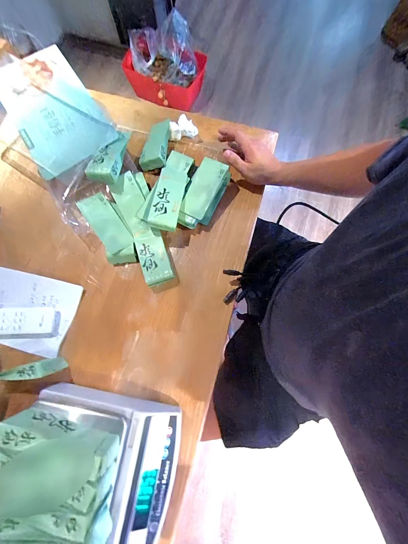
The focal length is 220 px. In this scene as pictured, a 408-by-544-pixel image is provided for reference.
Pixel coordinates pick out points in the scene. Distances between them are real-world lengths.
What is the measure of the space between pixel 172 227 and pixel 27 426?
37.0cm

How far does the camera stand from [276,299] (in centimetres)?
45.2

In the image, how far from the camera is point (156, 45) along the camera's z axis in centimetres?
185.7

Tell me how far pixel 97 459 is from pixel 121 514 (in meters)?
0.13

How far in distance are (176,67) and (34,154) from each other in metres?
1.51

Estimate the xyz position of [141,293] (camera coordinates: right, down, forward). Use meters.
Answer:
(-0.131, 0.045, 0.461)

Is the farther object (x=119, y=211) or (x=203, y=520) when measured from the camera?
(x=203, y=520)

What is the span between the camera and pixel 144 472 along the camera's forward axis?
1.152 feet

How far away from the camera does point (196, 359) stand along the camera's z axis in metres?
0.44

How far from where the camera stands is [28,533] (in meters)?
0.26

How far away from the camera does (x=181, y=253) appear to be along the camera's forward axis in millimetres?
476

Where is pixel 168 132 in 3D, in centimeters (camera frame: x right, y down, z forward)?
(-8.5, -34.0, 53.5)

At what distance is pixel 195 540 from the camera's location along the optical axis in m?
0.91

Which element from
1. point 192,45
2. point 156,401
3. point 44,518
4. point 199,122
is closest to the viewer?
point 44,518

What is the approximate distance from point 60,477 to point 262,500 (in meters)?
1.17

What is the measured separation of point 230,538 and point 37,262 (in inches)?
52.60

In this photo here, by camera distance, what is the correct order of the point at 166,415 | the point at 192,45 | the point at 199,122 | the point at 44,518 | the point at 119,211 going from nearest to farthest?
the point at 44,518 → the point at 166,415 → the point at 119,211 → the point at 199,122 → the point at 192,45

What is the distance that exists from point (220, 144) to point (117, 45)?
2.37 m

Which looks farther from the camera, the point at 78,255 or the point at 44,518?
the point at 78,255

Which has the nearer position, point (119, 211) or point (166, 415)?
point (166, 415)

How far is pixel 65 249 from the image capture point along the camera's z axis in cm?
48.6

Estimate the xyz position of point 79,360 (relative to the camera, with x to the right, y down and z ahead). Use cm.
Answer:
(-24.0, 17.1, 42.4)

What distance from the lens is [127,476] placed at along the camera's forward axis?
33.2 centimetres
